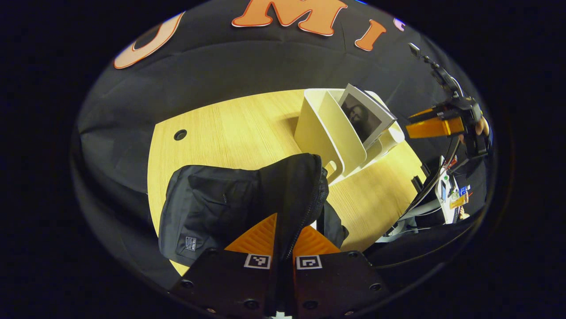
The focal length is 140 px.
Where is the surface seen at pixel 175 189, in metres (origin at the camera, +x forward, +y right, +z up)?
(0.269, -0.262, -0.074)

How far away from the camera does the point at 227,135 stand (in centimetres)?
44.9

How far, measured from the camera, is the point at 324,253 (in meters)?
0.07

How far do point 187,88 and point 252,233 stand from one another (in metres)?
0.58

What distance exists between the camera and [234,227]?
0.27 metres

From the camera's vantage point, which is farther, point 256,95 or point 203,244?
point 256,95

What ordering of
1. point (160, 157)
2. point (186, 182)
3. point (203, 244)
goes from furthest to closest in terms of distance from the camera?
point (160, 157) > point (186, 182) > point (203, 244)

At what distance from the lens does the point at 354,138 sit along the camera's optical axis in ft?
1.04

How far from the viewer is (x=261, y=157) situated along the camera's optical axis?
41.7 centimetres

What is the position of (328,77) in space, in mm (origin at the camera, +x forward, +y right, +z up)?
(575, 237, 494)

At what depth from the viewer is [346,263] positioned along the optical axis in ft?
0.18

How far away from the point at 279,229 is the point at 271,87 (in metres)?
0.64

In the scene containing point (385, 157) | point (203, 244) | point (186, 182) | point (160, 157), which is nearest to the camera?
point (203, 244)

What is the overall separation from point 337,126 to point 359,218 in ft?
1.02

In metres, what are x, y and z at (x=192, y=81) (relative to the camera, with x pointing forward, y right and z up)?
(0.357, -0.330, 0.339)

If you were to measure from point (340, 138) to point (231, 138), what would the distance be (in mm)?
344

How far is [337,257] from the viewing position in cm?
6.3

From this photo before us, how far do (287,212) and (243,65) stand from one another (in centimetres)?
54.8

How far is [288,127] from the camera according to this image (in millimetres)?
490

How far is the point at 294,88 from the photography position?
1.979ft

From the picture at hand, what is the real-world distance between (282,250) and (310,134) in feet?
1.08

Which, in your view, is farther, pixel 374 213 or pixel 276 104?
pixel 276 104

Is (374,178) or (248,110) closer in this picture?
(374,178)
